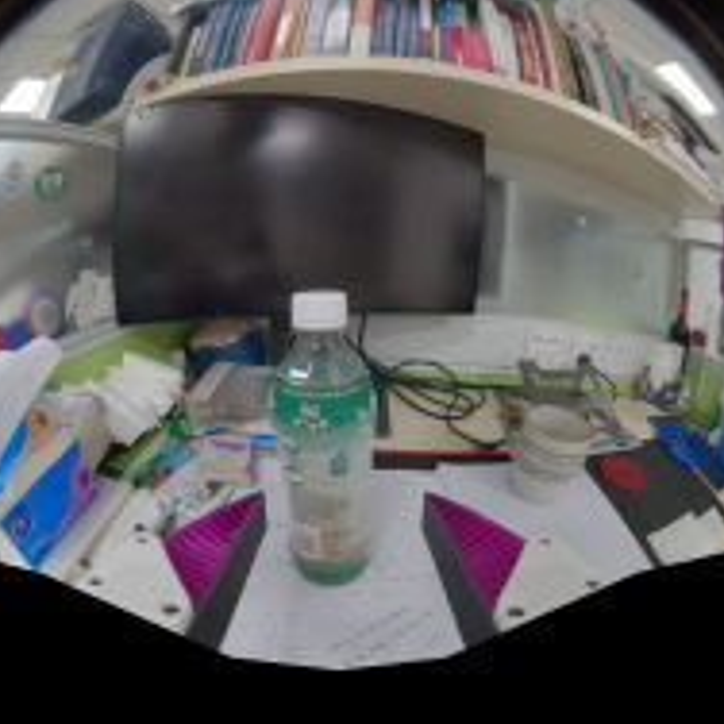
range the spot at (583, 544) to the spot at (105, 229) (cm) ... 69.1
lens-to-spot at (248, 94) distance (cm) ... 32.4
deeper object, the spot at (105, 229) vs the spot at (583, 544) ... spot at (105, 229)
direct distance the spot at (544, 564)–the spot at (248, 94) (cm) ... 53.3
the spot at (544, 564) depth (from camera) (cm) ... 7.9
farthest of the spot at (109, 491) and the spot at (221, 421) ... spot at (221, 421)
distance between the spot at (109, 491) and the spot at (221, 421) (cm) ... 17.8
